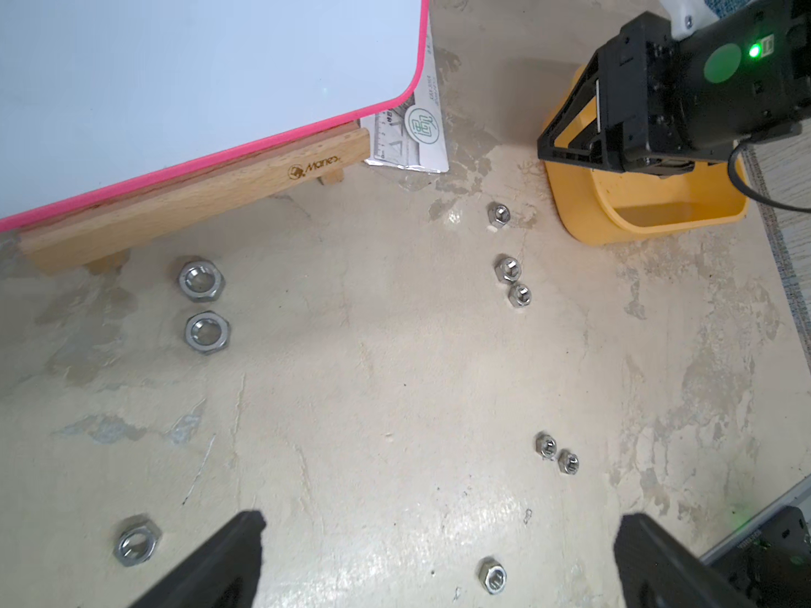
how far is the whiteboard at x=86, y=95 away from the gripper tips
224 millimeters
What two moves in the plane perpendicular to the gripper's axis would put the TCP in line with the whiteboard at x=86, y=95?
left: 159 millimeters and up: 98 millimeters
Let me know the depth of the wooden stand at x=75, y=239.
178 millimeters
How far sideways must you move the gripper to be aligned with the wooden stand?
left: 180 millimeters
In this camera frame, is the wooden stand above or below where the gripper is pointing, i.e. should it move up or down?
up
